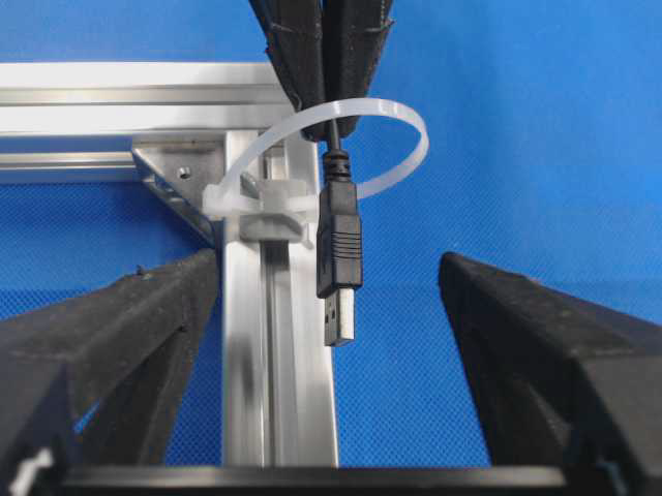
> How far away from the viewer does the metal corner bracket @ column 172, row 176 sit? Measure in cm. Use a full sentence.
From the viewpoint of this photo, the metal corner bracket @ column 172, row 176 is 20.5 centimeters away.
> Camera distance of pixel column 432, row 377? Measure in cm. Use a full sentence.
Along the camera's viewing axis, pixel column 432, row 377 is 20.2 centimeters out.
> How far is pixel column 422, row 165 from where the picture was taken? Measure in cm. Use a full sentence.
Pixel column 422, row 165 has a depth from the camera of 23.9 centimeters.
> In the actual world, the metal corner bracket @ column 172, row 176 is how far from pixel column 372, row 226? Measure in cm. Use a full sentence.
A string stretched from the metal corner bracket @ column 172, row 176 to pixel column 372, row 226 would measure 6.9 centimeters.
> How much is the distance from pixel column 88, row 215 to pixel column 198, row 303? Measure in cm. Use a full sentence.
The direct distance between pixel column 88, row 215 and pixel column 198, row 303 works out to 9.5 centimeters.
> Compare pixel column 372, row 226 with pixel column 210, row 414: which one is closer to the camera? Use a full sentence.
Between pixel column 372, row 226 and pixel column 210, row 414, the lens is nearest to pixel column 210, row 414.
